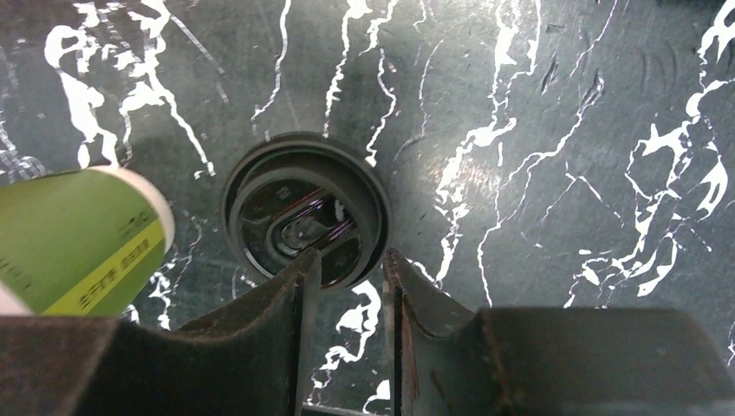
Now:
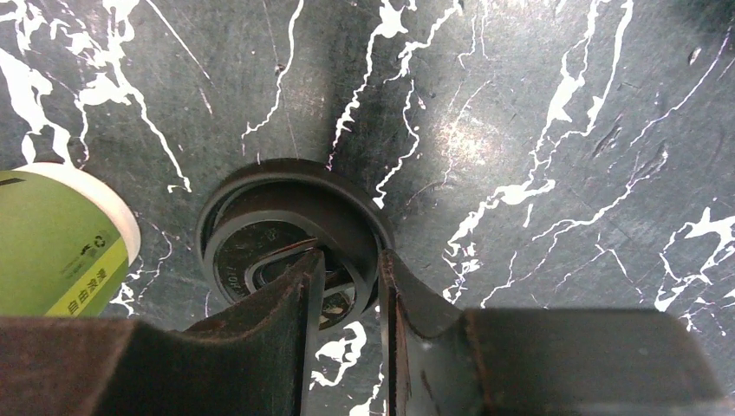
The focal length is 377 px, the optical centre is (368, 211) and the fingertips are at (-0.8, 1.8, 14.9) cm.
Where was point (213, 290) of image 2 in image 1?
[240, 266]
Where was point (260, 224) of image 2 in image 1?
[273, 184]
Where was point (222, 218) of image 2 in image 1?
[241, 189]
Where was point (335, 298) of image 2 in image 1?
[344, 248]
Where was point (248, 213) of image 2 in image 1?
[261, 175]
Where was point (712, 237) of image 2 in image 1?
[666, 152]
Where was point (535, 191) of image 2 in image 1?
[501, 131]
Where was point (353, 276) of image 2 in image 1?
[358, 226]
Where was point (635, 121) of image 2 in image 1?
[568, 56]
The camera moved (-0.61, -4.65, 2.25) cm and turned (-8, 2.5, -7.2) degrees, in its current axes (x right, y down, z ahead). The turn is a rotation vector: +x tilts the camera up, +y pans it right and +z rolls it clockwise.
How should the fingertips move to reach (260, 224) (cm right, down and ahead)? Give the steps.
Same point in image 1: (273, 184)
Lens distortion: small
Corrected for the turn = (273, 184) rotated by (8, -2.5, 7.2) degrees = (261, 116)
Parallax in y = 116 − 224 = -108 px
Pixels from centre = 116 − 211 = -95 px
Depth = (focal length × move down − pixels from centre × move ahead) / parallax = (377 × (-4.65) − (-95) × 2.25) / (-108) = (-1753.05 − (-213.75)) / (-108) = -1539.3 / (-108) = 14.3 cm
Right of the camera = (x − centre x) × depth / focal length = (260 − 368) × 14.3 / 377 = -4.1 cm
Down from the camera = (y − centre y) × depth / focal length = (224 − 211) × 14.3 / 377 = 0.5 cm
Offset = (right, down, depth) − fingertips = (-4.1, 0.5, 14.3) − (-0.8, 1.8, 14.9) = (-3.3, -1.3, -0.6) cm
Would closing now pinch that exact spot? maybe
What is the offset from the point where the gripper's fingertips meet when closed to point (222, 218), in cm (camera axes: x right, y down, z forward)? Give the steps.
Same point in image 1: (241, 189)
Lens distortion: small
Corrected for the turn = (241, 189) rotated by (8, -2.5, 7.2) degrees = (227, 117)
Parallax in y = 117 − 218 = -101 px
Pixels from centre = 117 − 211 = -94 px
Depth = (focal length × move down − pixels from centre × move ahead) / parallax = (377 × (-4.65) − (-94) × 2.25) / (-101) = (-1753.05 − (-211.5)) / (-101) = -1541.55 / (-101) = 15.3 cm
Right of the camera = (x − centre x) × depth / focal length = (222 − 368) × 15.3 / 377 = -5.9 cm
Down from the camera = (y − centre y) × depth / focal length = (218 − 211) × 15.3 / 377 = 0.3 cm
Offset = (right, down, depth) − fingertips = (-5.9, 0.3, 15.3) − (-0.8, 1.8, 14.9) = (-5.1, -1.5, 0.4) cm
Would closing now pinch that exact spot? no
